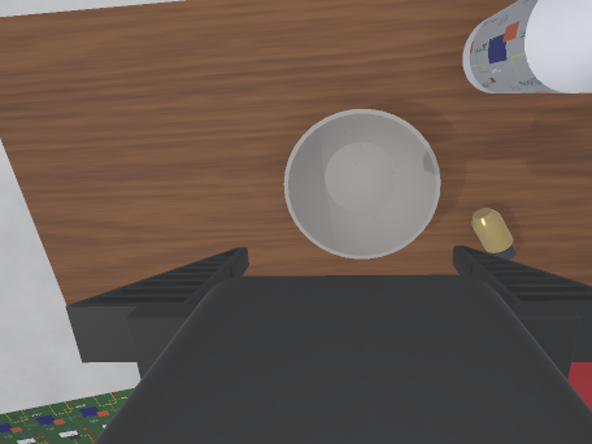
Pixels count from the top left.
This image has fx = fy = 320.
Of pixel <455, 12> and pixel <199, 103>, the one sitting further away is pixel <199, 103>.
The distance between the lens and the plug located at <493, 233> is 225 millimetres.
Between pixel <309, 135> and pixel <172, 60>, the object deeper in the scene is pixel <172, 60>.
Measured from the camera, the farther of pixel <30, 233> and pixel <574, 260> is pixel <30, 233>.
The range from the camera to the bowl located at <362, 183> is 248 millimetres.
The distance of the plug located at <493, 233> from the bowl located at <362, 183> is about 108 millimetres.
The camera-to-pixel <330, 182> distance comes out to 253 millimetres.
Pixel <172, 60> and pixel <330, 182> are 150 millimetres apart.
